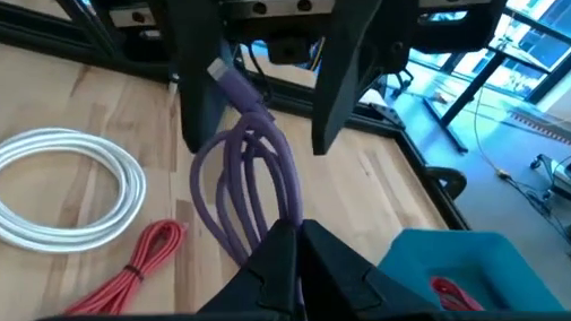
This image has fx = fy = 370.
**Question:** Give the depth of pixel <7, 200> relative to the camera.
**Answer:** 29.9cm

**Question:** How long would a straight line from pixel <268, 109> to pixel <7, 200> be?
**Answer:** 38.3cm

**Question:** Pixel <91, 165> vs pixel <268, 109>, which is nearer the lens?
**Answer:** pixel <91, 165>

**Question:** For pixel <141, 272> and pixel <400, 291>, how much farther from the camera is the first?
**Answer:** 22.9cm

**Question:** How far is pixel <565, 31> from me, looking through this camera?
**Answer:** 432.8cm

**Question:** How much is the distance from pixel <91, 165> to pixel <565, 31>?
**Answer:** 540.2cm

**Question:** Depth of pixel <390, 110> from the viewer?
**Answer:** 74.9cm

